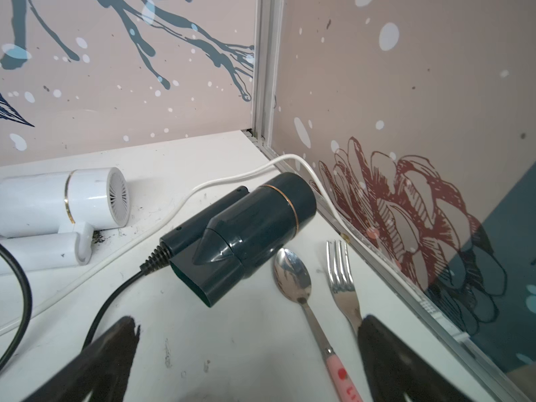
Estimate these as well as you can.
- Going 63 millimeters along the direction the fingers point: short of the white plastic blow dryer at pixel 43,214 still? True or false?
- True.
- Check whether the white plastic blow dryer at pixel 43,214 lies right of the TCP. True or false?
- False.
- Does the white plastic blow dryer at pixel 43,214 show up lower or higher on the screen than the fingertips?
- Higher.
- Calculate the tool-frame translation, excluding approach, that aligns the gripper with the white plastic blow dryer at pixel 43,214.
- Left: 209 millimeters, down: 27 millimeters.
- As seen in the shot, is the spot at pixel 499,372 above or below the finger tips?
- Below.
